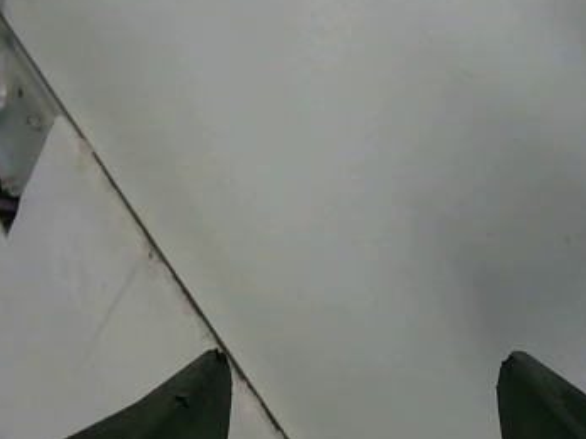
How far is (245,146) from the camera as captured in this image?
0.374 meters

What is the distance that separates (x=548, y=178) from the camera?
0.865 feet

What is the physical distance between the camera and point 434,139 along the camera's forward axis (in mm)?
297

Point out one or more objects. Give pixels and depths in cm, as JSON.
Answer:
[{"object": "metal base plate", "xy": [10, 134], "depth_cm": 51.8}]

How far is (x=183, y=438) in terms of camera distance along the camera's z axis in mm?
110

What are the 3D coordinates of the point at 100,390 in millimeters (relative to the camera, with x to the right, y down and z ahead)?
(-136, 122, 484)

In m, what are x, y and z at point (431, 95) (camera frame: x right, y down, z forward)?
(0.062, -0.055, 0.296)

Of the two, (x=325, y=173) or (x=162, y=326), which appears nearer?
(x=325, y=173)

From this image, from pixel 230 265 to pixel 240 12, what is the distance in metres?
0.139

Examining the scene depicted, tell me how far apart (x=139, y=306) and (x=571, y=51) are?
0.308m

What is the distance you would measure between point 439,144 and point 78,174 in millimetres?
275

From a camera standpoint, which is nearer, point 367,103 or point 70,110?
point 367,103

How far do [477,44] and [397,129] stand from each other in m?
0.053

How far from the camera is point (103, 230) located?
1.513 ft

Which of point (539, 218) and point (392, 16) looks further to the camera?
point (392, 16)

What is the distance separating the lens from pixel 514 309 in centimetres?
27.7

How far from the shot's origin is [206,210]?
39.9 cm

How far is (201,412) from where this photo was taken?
0.404 feet
